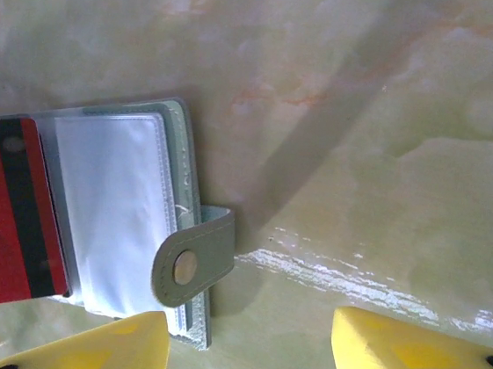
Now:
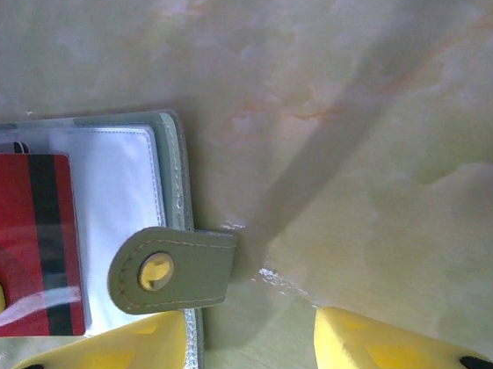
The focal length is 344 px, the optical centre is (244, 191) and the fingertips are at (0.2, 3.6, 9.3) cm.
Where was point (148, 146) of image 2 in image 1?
[156, 130]
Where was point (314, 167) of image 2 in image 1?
[303, 145]
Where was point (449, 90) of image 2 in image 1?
[414, 77]
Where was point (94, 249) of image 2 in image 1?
[98, 228]
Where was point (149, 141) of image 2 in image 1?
[157, 126]
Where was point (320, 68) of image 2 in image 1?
[308, 60]
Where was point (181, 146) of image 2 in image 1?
[188, 129]
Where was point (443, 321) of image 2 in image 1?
[413, 272]
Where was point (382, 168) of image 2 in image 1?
[361, 144]
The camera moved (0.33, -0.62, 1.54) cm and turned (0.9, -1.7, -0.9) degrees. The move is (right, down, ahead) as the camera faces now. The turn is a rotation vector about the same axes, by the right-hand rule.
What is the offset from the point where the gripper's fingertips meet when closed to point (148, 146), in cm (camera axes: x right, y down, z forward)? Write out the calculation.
Match in image 1: (156, 130)
Lens distortion: small
Corrected for the turn = (156, 130) rotated by (-0.9, 1.7, 0.9) degrees = (168, 135)
Shift in x = 168 - 148 = 20 px
Pixels from centre = 168 - 244 = -76 px
Depth = (focal length * move right - pixels from centre * move ahead) / shift = (344 * 0.33 - (-76) * 1.54) / 20 = (113.52 - (-117.04)) / 20 = 230.56 / 20 = 11.5 cm
Right of the camera = (x - centre x) * depth / focal length = (148 - 244) * 11.5 / 344 = -3.2 cm
Down from the camera = (y - centre y) * depth / focal length = (146 - 191) * 11.5 / 344 = -1.5 cm
Offset = (right, down, depth) - fingertips = (-3.2, -1.5, 11.5) - (0.2, 3.6, 9.3) = (-3.4, -5.1, 2.2) cm
Would closing now pinch that exact spot? no
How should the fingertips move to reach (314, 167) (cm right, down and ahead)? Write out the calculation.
Match in image 1: (303, 145)
Lens distortion: small
Corrected for the turn = (303, 145) rotated by (-0.9, 1.7, 0.9) degrees = (314, 151)
Shift in y = 151 - 167 = -16 px
Pixels from centre = 151 - 191 = -40 px
Depth = (focal length * move down - pixels from centre * move ahead) / shift = (344 * (-0.62) - (-40) * 1.54) / (-16) = (-213.28 - (-61.6)) / (-16) = -151.68 / (-16) = 9.5 cm
Right of the camera = (x - centre x) * depth / focal length = (314 - 244) * 9.5 / 344 = 1.9 cm
Down from the camera = (y - centre y) * depth / focal length = (167 - 191) * 9.5 / 344 = -0.7 cm
Offset = (right, down, depth) - fingertips = (1.9, -0.7, 9.5) - (0.2, 3.6, 9.3) = (1.7, -4.3, 0.2) cm
Would closing now pinch that exact spot? no
